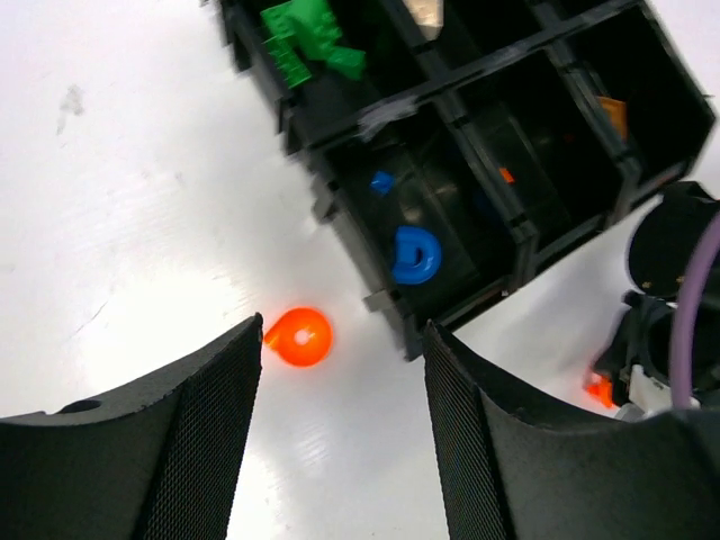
Prompt: Estimate depth: the spot at pixel column 134, row 347.
Response: about 13.5 inches

Prompt: distance from camera to the spot at pixel column 324, row 396?
Response: about 14.5 inches

Prompt: Guess how far the spot at pixel column 156, row 224 is from the lens.
Response: about 14.1 inches

